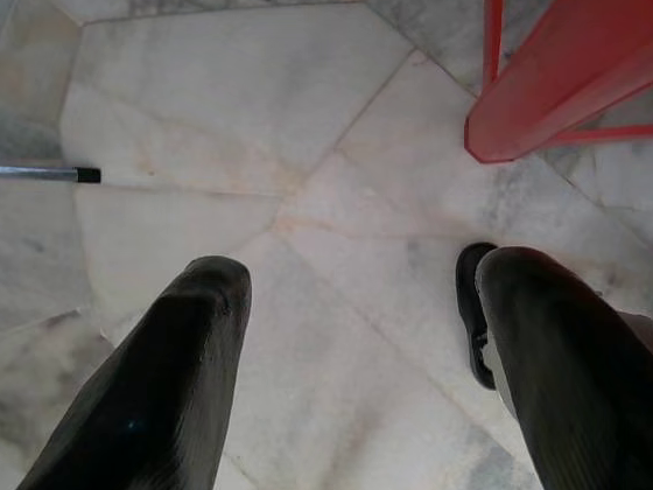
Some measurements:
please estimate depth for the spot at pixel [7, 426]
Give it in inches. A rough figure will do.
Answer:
Approximately 32 inches
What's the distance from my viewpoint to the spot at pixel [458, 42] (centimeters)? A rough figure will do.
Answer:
Approximately 60 centimeters
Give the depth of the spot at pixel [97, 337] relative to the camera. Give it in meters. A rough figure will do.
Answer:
Approximately 0.75 meters
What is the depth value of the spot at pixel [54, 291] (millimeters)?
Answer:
Approximately 756 millimeters
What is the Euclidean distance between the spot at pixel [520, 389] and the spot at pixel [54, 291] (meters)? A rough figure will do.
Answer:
Approximately 0.82 meters
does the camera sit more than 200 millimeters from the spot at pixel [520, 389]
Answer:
No
